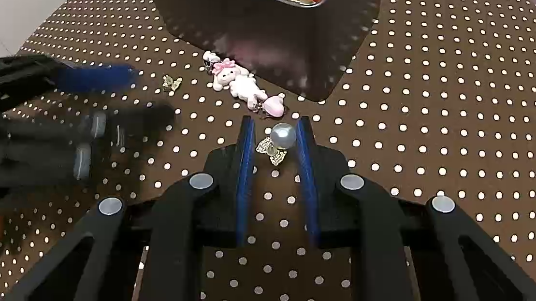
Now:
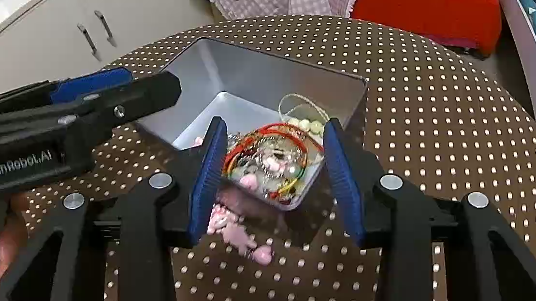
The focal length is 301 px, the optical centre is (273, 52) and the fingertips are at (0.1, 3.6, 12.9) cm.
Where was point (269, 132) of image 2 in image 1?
out of view
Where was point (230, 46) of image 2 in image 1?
out of view
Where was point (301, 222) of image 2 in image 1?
[318, 69]
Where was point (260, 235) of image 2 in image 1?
[272, 89]
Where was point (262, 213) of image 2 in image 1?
[275, 63]
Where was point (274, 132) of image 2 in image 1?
out of view
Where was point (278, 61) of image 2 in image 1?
out of view
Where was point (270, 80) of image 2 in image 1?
out of view
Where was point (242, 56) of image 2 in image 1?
out of view
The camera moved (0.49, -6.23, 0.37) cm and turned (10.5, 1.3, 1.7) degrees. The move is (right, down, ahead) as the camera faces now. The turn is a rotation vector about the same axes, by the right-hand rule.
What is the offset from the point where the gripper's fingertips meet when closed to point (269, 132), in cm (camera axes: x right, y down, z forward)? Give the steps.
In image 1: out of view, so can't triangulate
Estimated depth ≈ 21.3 cm
Right of the camera = (x - centre x) · depth / focal length = (269 - 273) · 21.3 / 301 = -0.3 cm
Down from the camera = (y - centre y) · depth / focal length = (132 - 52) · 21.3 / 301 = 5.7 cm
From the fingertips = (right, down, depth) - fingertips = (-0.3, 5.7, 21.3) - (0.1, 3.6, 12.9) = (-0.4, 2.1, 8.4) cm
Between the fingers? no
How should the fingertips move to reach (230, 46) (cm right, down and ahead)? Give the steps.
In image 1: out of view, so can't triangulate
Estimated depth ≈ 22.3 cm
Right of the camera = (x - centre x) · depth / focal length = (230 - 273) · 22.3 / 301 = -3.2 cm
Down from the camera = (y - centre y) · depth / focal length = (46 - 52) · 22.3 / 301 = -0.4 cm
From the fingertips = (right, down, depth) - fingertips = (-3.2, -0.4, 22.3) - (0.1, 3.6, 12.9) = (-3.3, -4.0, 9.4) cm
Between the fingers? no
